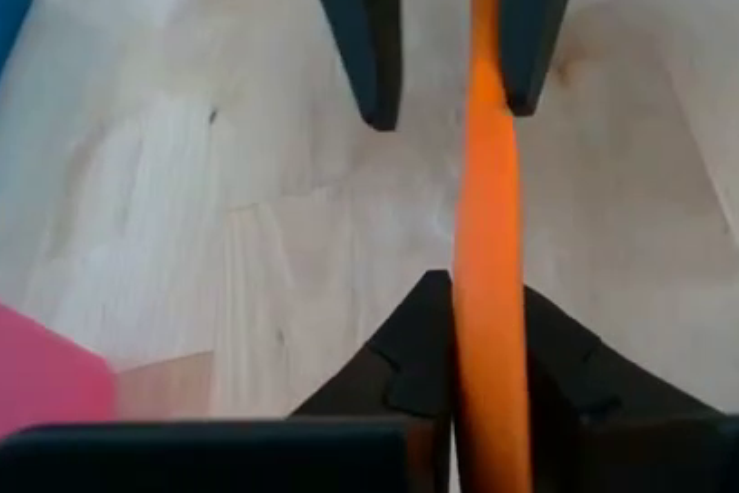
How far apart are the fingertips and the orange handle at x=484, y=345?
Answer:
37 millimeters
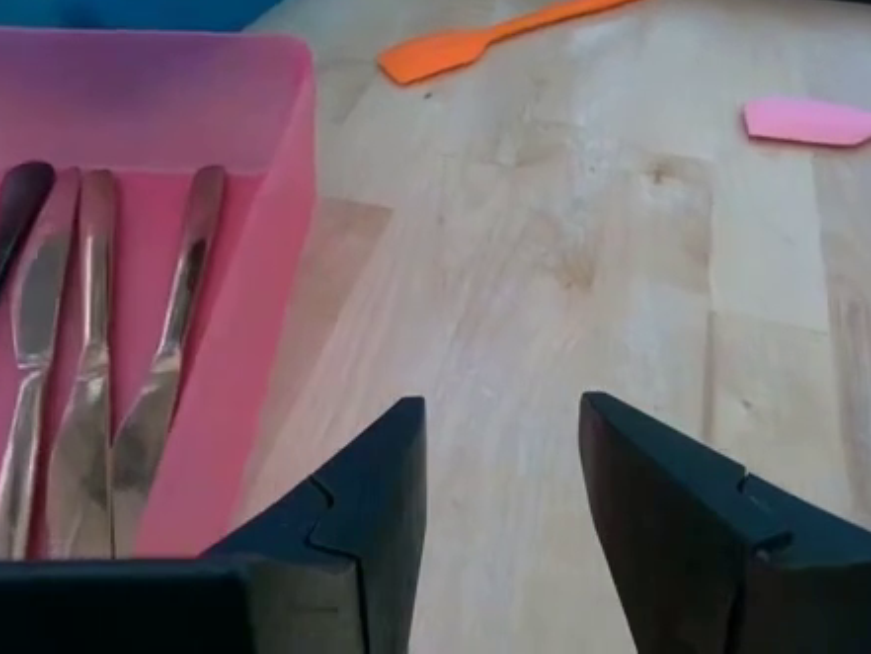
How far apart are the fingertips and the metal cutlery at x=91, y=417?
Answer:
173 millimeters
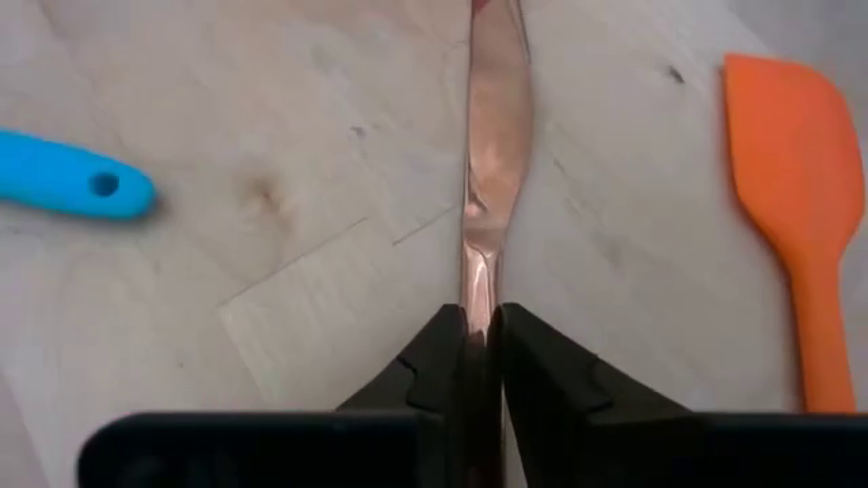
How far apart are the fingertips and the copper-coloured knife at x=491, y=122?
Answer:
57 millimeters
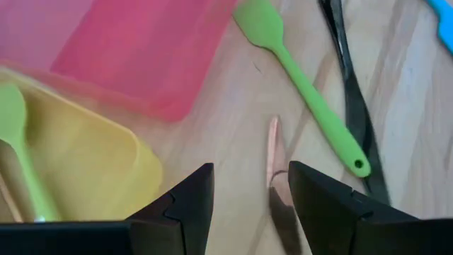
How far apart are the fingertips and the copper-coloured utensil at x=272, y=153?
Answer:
90 millimeters
